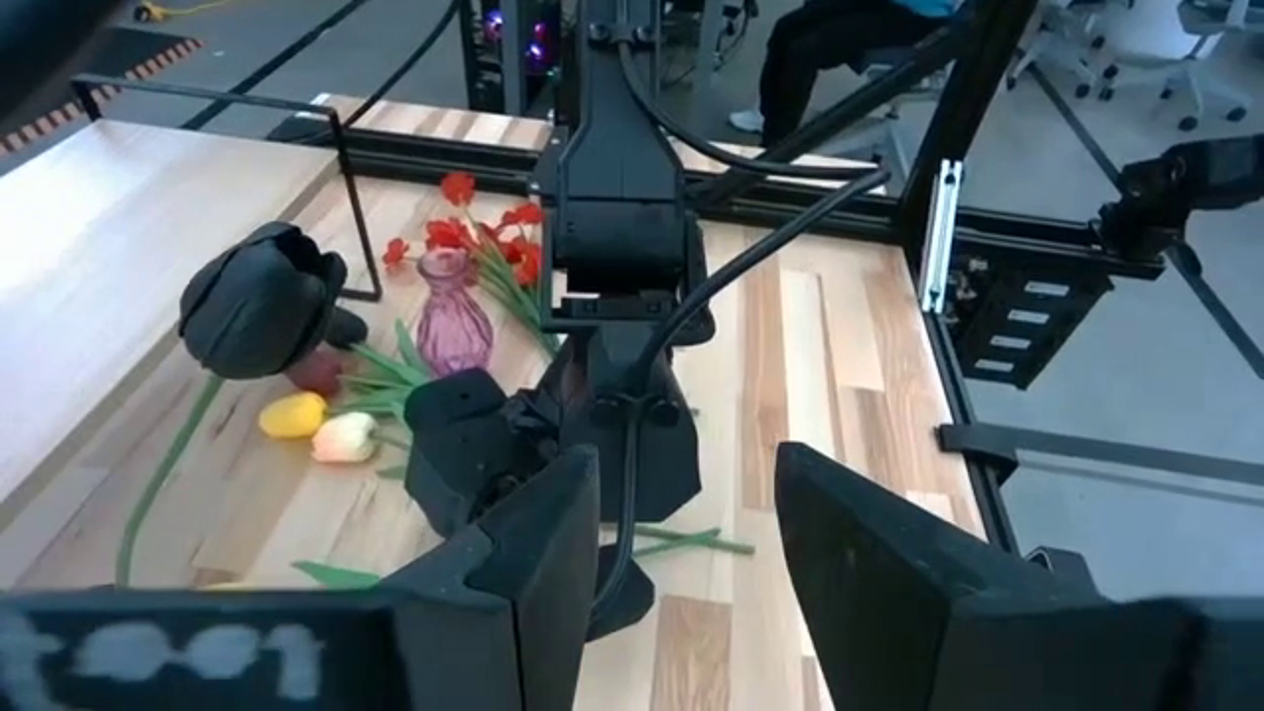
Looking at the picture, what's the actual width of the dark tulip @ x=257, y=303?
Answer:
~4.1 centimetres.
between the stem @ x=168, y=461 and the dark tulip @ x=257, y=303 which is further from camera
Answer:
The stem.
